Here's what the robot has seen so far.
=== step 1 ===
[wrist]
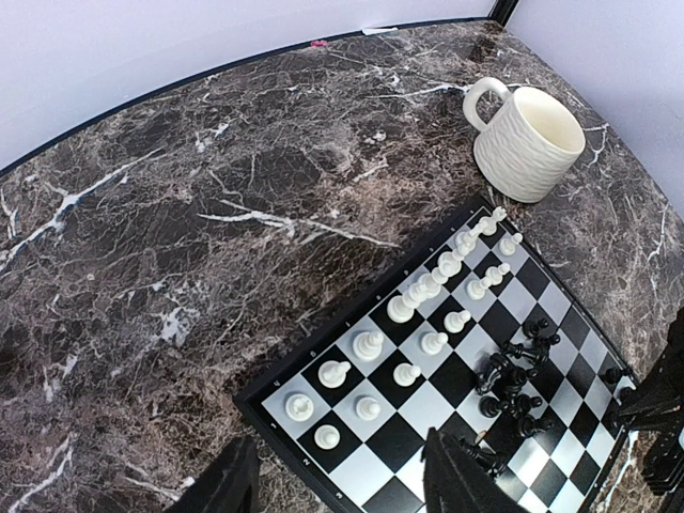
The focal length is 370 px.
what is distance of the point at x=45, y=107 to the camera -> 28.1 cm
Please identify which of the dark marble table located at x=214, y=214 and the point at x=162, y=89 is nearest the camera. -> the dark marble table located at x=214, y=214
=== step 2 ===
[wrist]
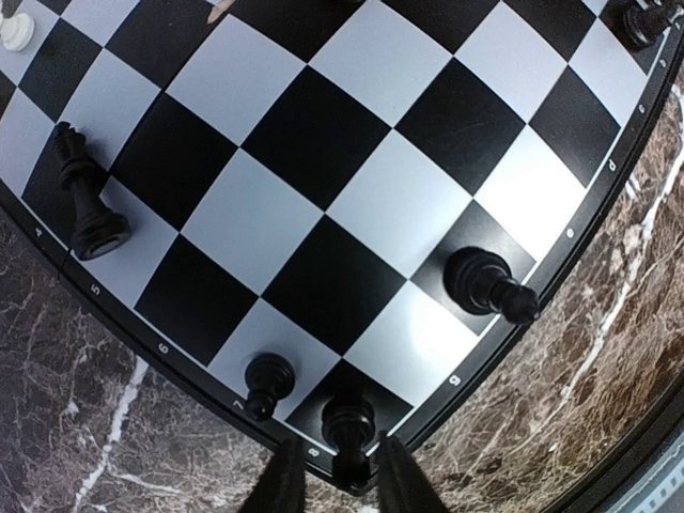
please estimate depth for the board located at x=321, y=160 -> 10.2 cm
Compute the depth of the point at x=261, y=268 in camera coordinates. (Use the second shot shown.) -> 10.7 cm
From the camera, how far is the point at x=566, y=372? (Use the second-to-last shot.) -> 26.4 cm
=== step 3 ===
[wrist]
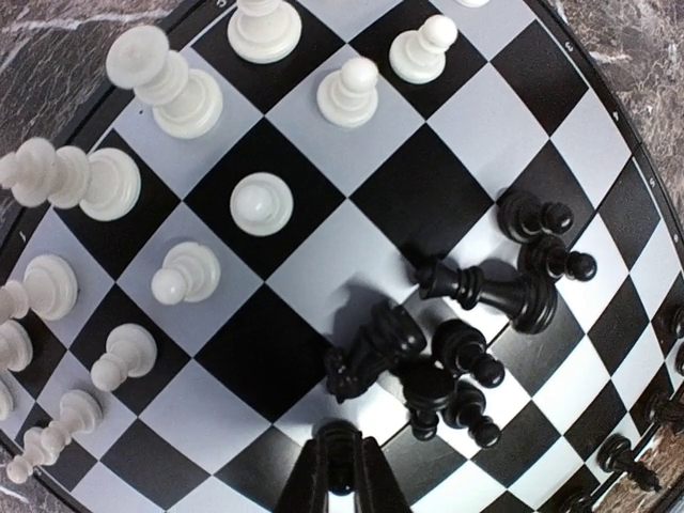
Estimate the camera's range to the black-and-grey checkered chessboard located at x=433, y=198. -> 9.9 cm
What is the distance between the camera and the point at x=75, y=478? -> 10.1 cm
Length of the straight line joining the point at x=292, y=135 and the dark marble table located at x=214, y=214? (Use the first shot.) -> 11.3 cm
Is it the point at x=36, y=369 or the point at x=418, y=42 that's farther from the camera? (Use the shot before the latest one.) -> the point at x=36, y=369
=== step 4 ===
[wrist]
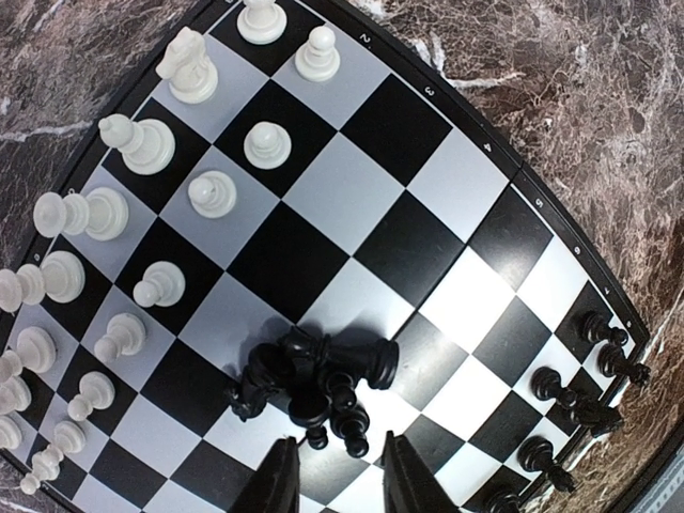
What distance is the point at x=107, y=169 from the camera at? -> 11.5 cm
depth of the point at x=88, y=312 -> 12.0 cm
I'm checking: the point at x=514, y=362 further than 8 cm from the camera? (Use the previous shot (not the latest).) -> yes
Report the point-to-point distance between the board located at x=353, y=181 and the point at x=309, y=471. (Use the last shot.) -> 12.0 cm
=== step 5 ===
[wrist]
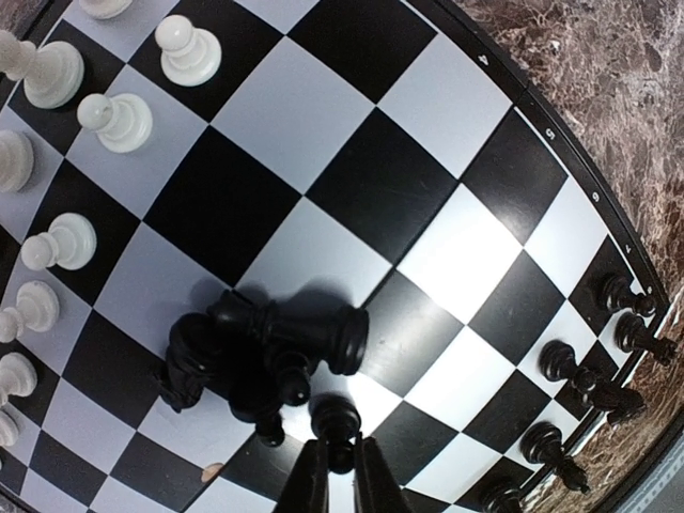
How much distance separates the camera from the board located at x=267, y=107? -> 8.9 cm
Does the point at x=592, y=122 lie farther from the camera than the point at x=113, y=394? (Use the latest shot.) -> yes
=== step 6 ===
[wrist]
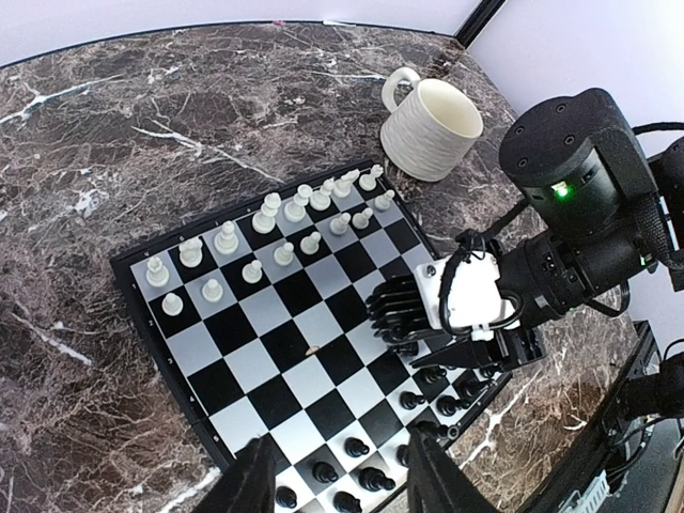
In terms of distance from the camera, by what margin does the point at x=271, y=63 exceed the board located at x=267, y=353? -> 15.1 cm
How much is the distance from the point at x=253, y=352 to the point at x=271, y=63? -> 35.6 cm
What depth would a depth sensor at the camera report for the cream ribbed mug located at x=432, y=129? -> 35.8 cm
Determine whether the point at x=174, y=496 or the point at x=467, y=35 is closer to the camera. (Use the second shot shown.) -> the point at x=467, y=35
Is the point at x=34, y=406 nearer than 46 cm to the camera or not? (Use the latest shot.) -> yes
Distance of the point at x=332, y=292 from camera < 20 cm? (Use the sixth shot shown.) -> no
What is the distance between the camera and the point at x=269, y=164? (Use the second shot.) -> 10.2 cm
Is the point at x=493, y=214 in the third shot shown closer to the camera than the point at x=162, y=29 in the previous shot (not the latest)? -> no
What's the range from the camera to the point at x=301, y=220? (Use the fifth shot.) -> 9.7 cm
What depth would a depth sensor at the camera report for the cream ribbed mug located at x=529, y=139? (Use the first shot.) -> 29.1 cm
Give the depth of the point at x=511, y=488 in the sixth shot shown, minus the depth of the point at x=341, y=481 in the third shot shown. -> 22.9 cm
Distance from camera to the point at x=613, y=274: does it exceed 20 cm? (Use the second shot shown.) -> no
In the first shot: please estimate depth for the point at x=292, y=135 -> 34.1 cm
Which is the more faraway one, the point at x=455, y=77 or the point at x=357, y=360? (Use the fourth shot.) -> the point at x=455, y=77
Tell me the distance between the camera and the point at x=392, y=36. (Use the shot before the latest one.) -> 9.0 cm
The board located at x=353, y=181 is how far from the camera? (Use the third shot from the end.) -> 12.7 cm
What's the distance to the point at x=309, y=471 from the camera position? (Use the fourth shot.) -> 13.8 cm
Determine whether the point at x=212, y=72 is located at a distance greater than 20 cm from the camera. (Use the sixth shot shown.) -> yes
